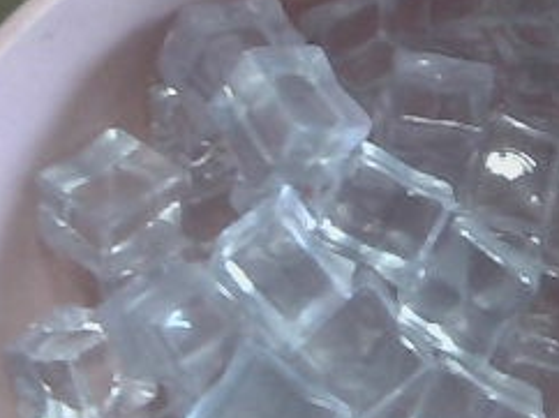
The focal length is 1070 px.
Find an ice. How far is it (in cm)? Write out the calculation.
Location: (112, 199)
Opposite edges: (48, 247), (178, 167)
Size in pixels = √((178 - 48)² + (247 - 167)²) = 153 px
Physical size ≈ 3.3 cm
Depth = focal length · physical size / size in pixels = 1070 · 3.3 / 153 = 23.1 cm
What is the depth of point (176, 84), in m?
0.230
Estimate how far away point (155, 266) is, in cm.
22.9
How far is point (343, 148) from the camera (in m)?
0.220
